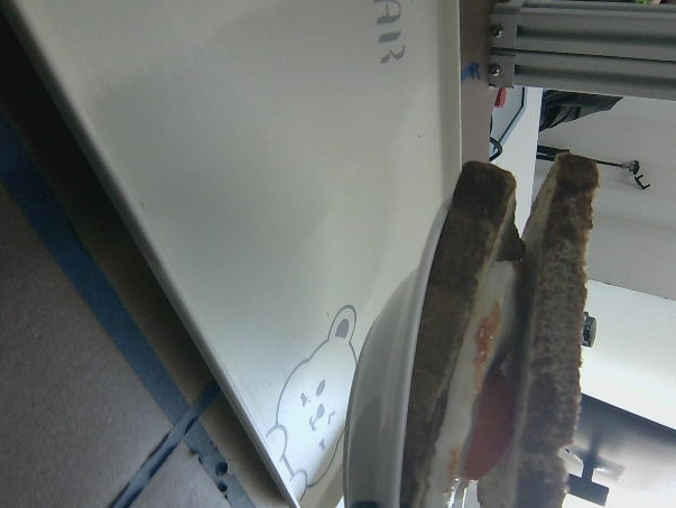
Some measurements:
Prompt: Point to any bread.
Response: x=557, y=320

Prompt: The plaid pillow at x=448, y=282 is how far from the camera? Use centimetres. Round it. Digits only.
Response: not found

